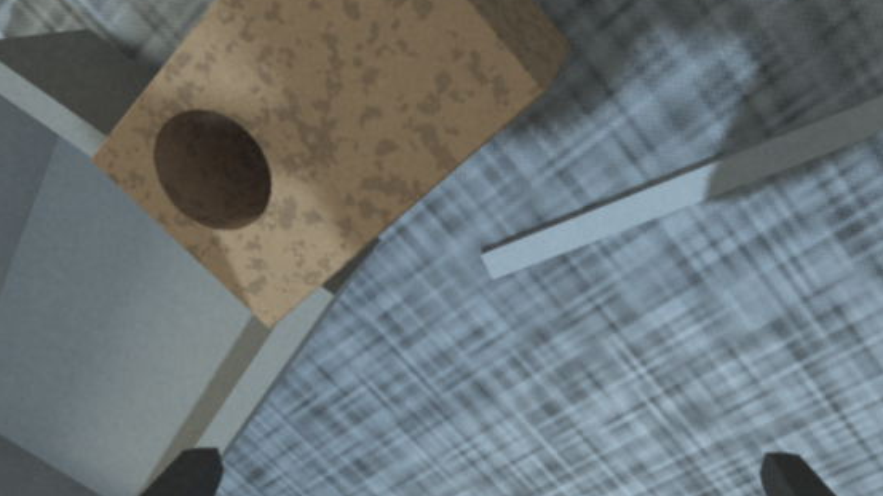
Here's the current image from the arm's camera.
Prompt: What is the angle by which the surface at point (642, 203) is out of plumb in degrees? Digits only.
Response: 90

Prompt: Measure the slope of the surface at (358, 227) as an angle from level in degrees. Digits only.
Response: 0

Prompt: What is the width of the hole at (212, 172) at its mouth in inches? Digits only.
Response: 1

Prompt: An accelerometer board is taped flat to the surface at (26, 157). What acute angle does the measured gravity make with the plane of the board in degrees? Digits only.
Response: 0

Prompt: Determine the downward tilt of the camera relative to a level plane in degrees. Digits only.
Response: 62

